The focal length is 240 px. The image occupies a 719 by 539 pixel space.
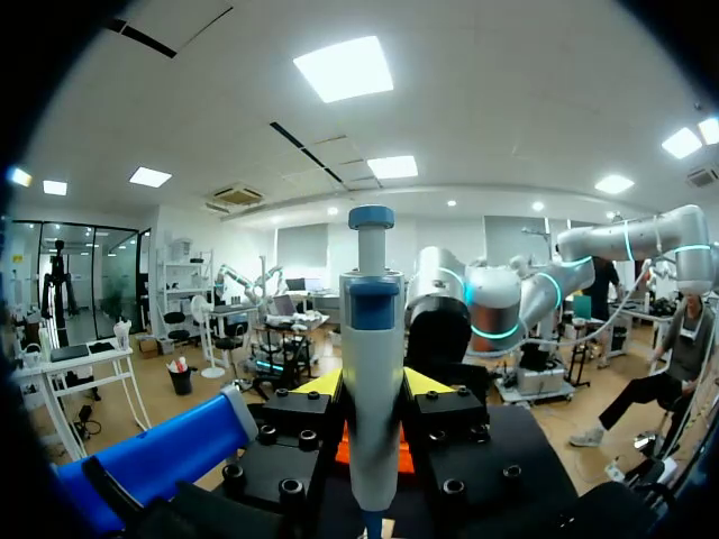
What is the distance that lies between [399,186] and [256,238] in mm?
4056

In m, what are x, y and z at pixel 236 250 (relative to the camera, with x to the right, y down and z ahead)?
(-3.219, -0.731, 5.053)

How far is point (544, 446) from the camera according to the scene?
35.3cm

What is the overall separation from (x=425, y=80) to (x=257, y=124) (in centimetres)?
155.2

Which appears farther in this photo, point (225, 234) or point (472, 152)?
point (225, 234)

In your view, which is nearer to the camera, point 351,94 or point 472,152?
point 351,94

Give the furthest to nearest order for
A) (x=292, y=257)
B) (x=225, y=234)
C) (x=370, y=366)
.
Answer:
(x=292, y=257) → (x=225, y=234) → (x=370, y=366)

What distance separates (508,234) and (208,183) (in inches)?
232.82

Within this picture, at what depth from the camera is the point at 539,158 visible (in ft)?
7.131

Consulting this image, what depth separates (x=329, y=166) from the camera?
289.9 cm

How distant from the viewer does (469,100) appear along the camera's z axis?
1.472 meters

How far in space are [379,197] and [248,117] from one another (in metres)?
2.686

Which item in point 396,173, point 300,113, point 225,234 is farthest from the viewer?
point 225,234

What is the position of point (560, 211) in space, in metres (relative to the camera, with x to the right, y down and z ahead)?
(4.075, -1.503, 3.777)

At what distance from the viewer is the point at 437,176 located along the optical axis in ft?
10.724

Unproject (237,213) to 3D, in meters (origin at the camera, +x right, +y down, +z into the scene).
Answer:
(-2.857, -1.451, 4.409)

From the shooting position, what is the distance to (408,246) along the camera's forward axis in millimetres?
5206

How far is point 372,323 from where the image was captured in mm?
90

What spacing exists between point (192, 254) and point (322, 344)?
3.220 m

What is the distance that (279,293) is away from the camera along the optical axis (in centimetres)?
321.0

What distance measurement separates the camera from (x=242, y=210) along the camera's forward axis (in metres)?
4.369

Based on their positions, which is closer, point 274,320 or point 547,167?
point 274,320

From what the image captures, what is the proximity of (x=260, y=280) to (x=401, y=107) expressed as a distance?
2.736 metres
